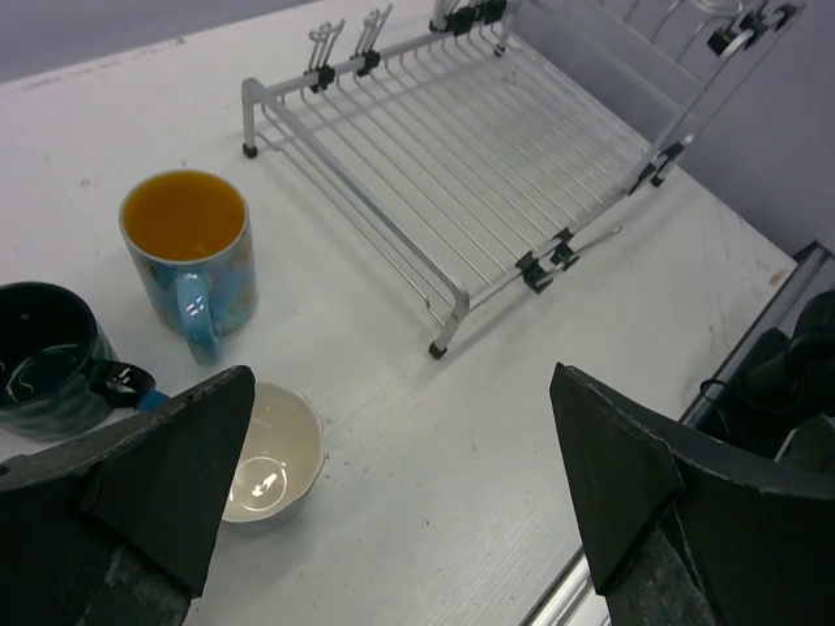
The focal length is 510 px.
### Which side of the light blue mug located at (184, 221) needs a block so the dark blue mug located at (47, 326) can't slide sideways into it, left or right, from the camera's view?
Left

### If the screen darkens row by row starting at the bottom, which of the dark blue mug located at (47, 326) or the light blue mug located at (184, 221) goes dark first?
The dark blue mug

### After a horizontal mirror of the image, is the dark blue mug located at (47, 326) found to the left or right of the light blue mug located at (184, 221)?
Right

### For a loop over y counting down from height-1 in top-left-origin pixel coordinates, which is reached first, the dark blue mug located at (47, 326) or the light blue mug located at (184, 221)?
The dark blue mug

